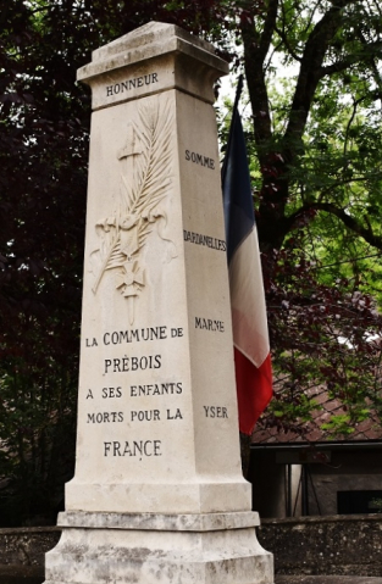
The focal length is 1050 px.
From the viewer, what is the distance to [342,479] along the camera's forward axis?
16.4 m

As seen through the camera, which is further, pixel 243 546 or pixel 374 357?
pixel 374 357

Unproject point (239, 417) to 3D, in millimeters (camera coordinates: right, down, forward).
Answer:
(260, 673, 5572)

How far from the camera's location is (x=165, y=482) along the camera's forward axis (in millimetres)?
4595

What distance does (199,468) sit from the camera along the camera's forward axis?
15.0 feet

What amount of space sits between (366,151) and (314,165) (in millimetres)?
698

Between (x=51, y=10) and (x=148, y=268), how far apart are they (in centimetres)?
430

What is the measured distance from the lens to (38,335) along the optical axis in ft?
26.2

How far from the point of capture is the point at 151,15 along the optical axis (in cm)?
836

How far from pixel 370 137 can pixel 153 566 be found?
7.09 meters

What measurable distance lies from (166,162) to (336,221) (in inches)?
309

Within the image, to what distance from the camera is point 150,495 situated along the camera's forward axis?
4.63 meters

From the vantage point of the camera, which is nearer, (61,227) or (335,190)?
(61,227)

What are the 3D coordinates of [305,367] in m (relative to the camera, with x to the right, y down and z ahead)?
(1.21, 0.80, 11.07)

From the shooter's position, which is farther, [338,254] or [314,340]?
[338,254]

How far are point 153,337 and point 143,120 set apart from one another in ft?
3.49

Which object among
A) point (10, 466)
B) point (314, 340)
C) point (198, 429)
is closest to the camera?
point (198, 429)

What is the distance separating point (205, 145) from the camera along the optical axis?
5.08m

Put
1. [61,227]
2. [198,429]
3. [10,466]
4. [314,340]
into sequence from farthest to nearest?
1. [10,466]
2. [314,340]
3. [61,227]
4. [198,429]

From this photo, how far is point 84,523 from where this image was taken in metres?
4.83

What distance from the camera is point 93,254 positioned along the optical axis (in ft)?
16.8

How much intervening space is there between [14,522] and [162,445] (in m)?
8.57

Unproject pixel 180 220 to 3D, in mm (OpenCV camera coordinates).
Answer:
(-51, -323, 4771)
